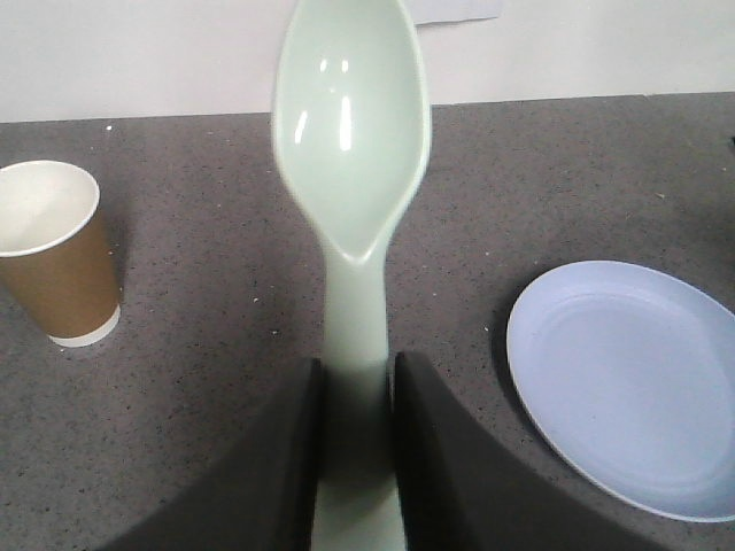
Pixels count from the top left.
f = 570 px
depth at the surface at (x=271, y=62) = 64.5cm
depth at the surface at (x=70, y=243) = 37.4cm
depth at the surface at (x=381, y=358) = 12.0cm
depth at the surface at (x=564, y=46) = 70.5cm
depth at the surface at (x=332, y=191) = 12.6cm
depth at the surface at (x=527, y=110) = 74.0cm
